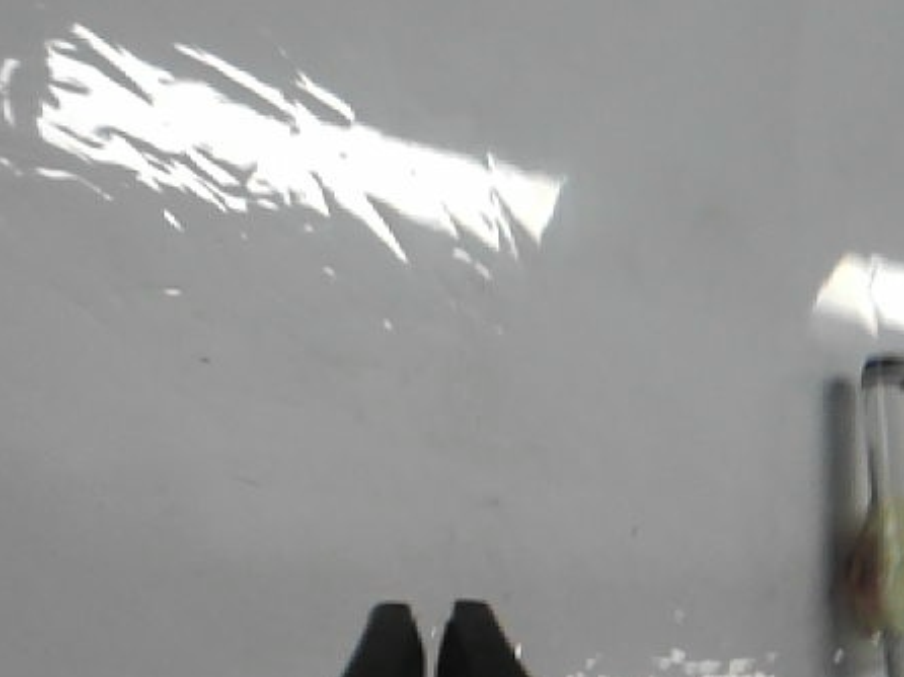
Q: With 10 inches more along my pointing direction, would I still be short of the marker?
A: No.
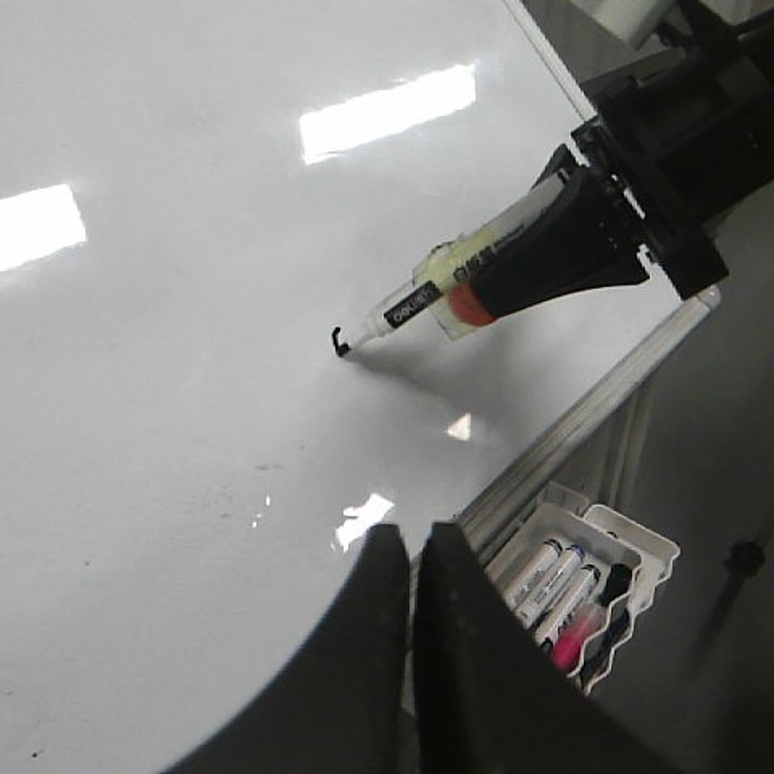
Q: With 5 inches more along my pointing direction, would I still be short of the marker at [455, 262]?
A: Yes.
